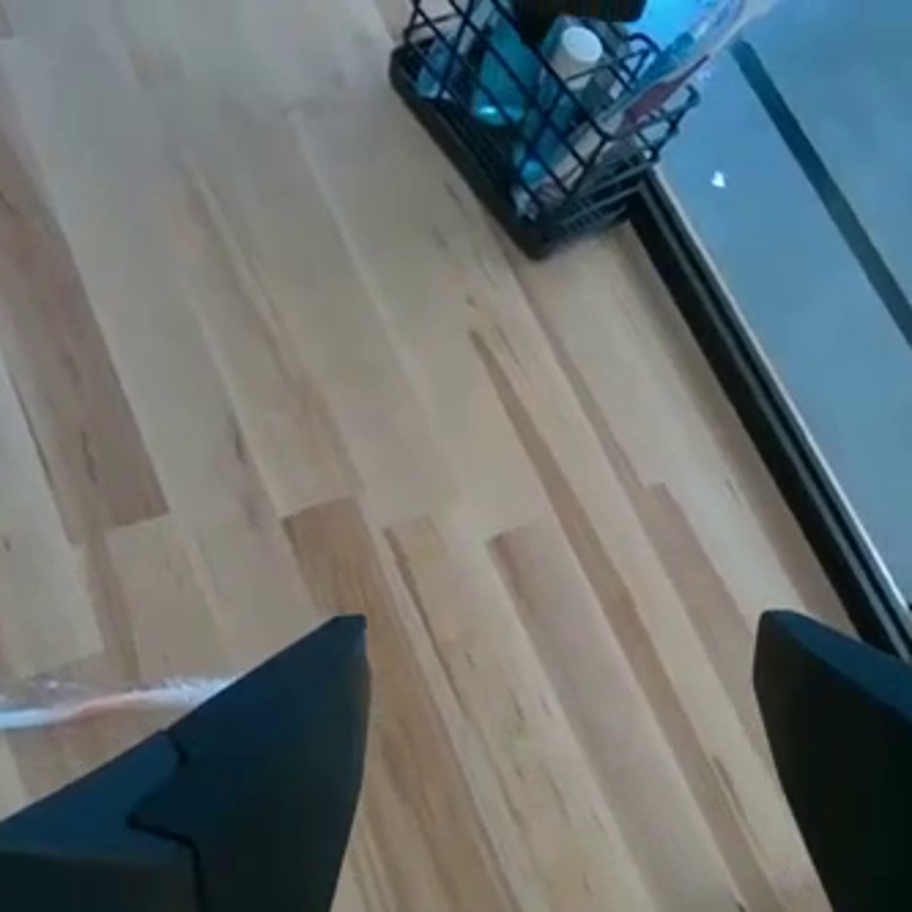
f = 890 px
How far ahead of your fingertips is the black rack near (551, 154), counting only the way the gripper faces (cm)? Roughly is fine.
42 cm
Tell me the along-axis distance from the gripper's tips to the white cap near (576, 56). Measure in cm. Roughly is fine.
41 cm
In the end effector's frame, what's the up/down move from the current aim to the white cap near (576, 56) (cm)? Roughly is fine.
11 cm up
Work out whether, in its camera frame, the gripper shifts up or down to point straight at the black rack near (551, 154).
up
